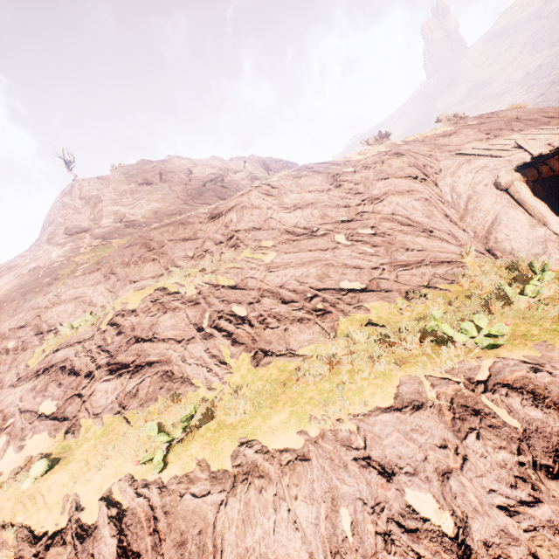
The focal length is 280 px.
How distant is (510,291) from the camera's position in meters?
3.79

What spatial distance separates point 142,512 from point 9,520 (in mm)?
1938

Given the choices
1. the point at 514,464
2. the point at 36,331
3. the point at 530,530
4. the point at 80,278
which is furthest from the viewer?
the point at 80,278

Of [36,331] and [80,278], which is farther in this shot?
[80,278]

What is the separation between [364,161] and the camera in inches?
424

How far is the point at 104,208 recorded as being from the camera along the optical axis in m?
27.3

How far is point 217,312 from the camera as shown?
6445 mm

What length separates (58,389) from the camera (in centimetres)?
591

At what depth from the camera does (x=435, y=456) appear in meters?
2.70

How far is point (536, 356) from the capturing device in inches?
116

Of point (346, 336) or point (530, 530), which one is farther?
point (346, 336)

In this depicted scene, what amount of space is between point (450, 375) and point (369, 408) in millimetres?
959

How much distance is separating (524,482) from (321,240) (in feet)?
21.3

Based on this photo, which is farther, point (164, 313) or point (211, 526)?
point (164, 313)

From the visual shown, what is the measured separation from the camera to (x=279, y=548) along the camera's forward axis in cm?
256

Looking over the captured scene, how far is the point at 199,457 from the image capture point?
3.33 meters

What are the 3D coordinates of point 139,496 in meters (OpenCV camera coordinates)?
(-1.57, 2.43, 3.13)

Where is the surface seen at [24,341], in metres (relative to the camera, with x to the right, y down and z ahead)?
(-8.58, 2.11, 9.42)

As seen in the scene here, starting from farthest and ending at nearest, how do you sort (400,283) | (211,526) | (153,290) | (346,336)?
(153,290), (400,283), (346,336), (211,526)

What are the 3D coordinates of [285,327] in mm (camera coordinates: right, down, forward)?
(116, 988, 5699)

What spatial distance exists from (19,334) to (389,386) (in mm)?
12499

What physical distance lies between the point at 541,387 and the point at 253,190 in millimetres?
10423

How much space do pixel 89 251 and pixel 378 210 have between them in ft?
56.4
